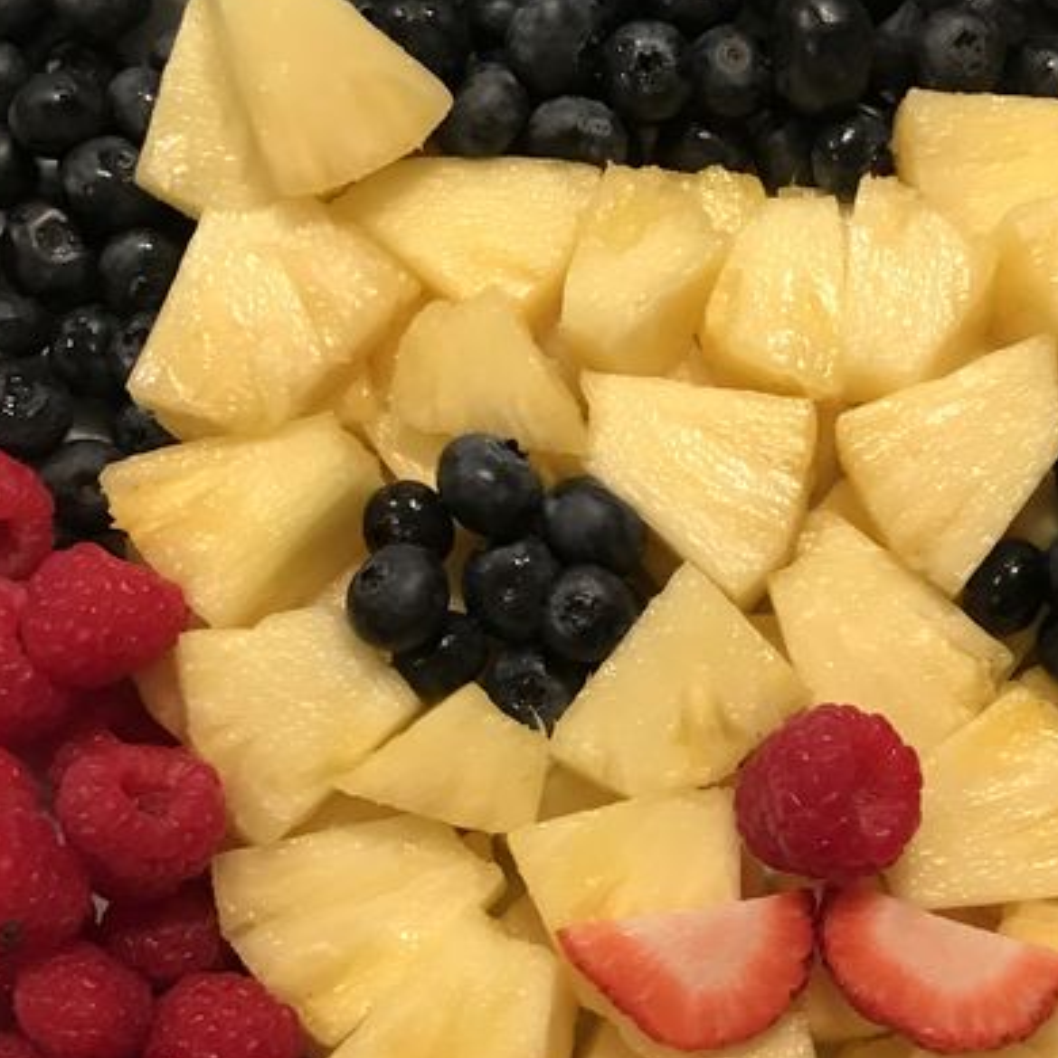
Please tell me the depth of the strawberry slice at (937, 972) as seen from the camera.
That's 36.9cm.
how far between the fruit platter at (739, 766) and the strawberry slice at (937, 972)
Around 4.2cm, point to point.
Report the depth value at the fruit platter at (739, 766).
I'd say 37.9cm.
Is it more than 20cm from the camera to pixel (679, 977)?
yes
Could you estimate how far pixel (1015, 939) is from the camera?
Around 37.4cm.
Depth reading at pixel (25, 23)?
About 39.3cm.
